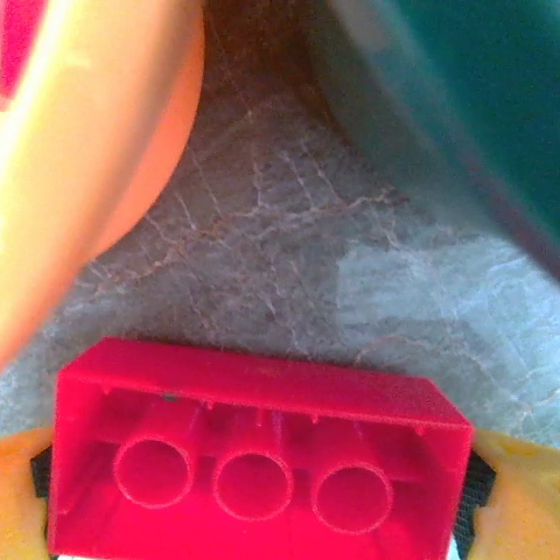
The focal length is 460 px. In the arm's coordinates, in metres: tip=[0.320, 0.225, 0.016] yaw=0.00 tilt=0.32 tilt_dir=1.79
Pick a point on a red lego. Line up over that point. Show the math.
Red lego: at (253, 455)
Spot straight below the gripper: (259, 447)
Gap right in the picture: about 0.000 m
Gap up in the picture: about 0.009 m
Picture right, in the arm's axes = (cos(yaw), sin(yaw)) = (cos(0.00), sin(0.00)) = (1.000, 0.000)
Picture up, in the arm's axes = (-sin(yaw), cos(yaw)) = (0.000, 1.000)
Move = gap right * picture right + gap up * picture up = 0.000 * (1.000, 0.000) + 0.009 * (0.000, 1.000) = (0.000, 0.009) m
New position = tip + move = (0.320, 0.225) + (0.000, 0.009) = (0.320, 0.234) m
Distance to move = sqrt(0.000^2 + 0.009^2) = 0.009 m
Lined up before the move (within 0.02 m)? 0.009 < 0.02, so yes
